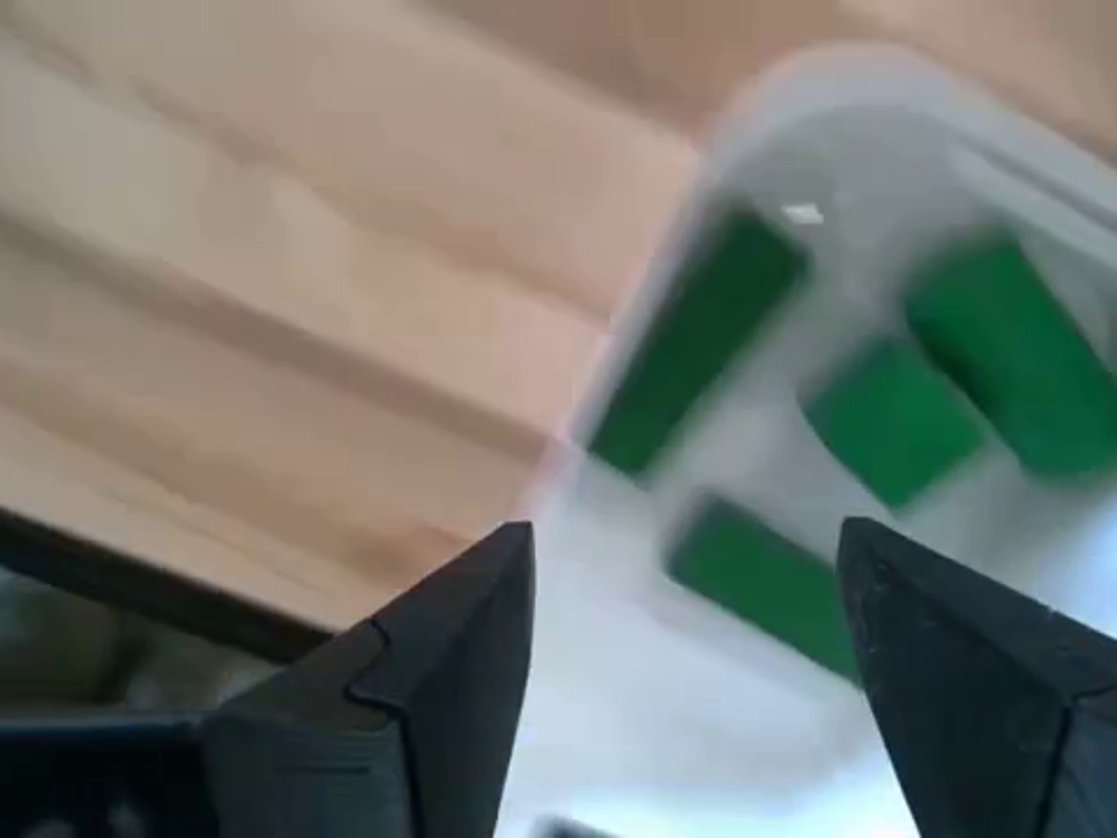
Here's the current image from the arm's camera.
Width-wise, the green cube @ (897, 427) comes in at 0.04 meters.
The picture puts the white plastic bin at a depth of 0.26 meters.
